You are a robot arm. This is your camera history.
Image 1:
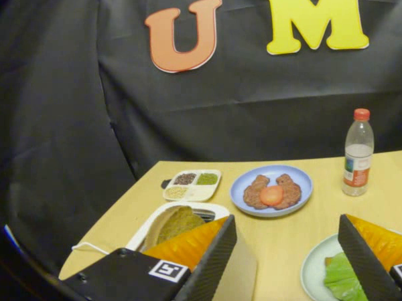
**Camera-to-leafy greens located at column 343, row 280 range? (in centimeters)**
20.7 cm

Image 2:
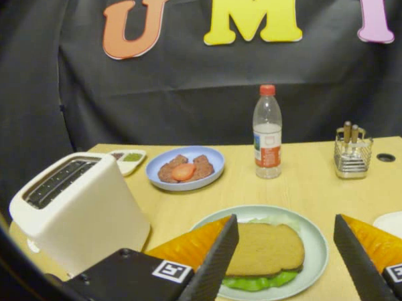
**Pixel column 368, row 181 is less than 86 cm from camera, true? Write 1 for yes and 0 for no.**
1

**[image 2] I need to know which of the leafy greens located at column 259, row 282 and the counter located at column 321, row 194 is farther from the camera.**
The counter

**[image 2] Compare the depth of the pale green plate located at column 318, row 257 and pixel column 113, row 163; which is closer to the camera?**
The pale green plate located at column 318, row 257

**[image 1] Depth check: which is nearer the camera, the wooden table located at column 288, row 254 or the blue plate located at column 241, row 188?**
The wooden table

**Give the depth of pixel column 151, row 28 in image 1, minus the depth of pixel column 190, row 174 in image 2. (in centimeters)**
24.3 cm

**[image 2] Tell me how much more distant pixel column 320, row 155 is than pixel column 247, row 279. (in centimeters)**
34.0 cm

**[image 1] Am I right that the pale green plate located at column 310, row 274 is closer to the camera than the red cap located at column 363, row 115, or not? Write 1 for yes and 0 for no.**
1

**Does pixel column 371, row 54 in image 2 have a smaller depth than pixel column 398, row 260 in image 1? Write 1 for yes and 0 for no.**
0

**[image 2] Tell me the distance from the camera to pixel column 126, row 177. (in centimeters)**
56.3 cm

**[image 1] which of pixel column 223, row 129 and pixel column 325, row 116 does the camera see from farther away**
Pixel column 223, row 129

